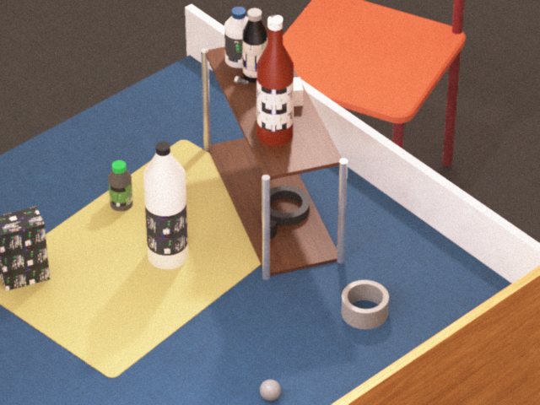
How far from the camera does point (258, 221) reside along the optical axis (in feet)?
14.877

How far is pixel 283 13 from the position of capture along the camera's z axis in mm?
6300

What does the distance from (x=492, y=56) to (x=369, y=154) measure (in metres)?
1.637

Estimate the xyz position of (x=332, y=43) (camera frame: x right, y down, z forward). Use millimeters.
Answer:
(166, -421, 5426)

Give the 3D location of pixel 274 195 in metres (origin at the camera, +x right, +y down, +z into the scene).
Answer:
(0.010, -0.016, 4.574)

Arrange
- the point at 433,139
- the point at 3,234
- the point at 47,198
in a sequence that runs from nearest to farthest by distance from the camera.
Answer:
the point at 3,234 → the point at 47,198 → the point at 433,139

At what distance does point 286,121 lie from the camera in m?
4.268

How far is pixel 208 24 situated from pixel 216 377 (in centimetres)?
103.4

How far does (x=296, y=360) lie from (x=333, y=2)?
1.593 meters

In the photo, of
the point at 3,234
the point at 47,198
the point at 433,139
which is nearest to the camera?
the point at 3,234

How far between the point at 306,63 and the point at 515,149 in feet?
2.563

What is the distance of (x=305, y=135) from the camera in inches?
170.35

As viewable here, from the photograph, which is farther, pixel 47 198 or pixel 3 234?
pixel 47 198

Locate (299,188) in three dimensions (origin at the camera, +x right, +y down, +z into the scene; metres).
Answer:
(0.067, -0.031, 4.617)

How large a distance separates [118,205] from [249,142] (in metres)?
0.406

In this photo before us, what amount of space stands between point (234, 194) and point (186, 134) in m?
0.250

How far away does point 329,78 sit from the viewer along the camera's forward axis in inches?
209.16

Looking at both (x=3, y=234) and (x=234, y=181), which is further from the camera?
(x=234, y=181)

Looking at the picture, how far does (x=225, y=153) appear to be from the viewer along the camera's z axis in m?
4.709

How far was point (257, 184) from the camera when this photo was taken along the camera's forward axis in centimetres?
462.8

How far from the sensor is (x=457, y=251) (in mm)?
4476

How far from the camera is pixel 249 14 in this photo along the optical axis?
14.305 ft
